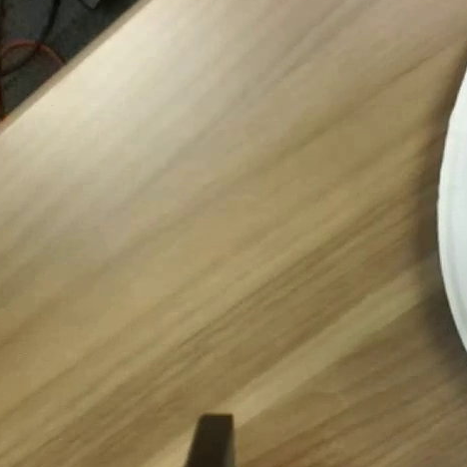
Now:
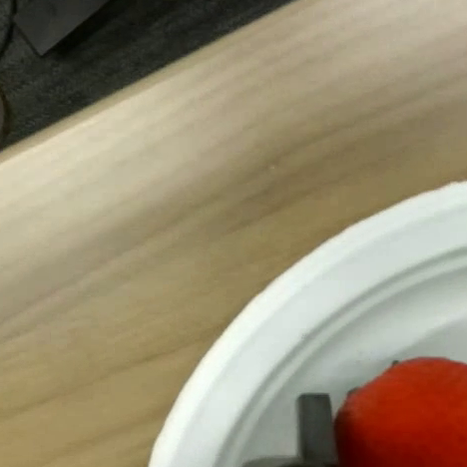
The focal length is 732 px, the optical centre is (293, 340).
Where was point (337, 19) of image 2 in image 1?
out of view
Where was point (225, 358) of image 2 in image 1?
out of view
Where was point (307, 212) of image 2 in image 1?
out of view
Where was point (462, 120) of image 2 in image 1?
out of view
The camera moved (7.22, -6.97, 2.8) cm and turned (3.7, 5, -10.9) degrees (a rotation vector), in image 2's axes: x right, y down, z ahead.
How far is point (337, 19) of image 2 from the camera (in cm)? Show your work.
Match in image 1: out of view, so can't triangulate
Depth by eye ≈ 18.2 cm
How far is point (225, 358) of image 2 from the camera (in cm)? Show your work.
Match in image 1: out of view, so can't triangulate
Depth by eye ≈ 18.2 cm
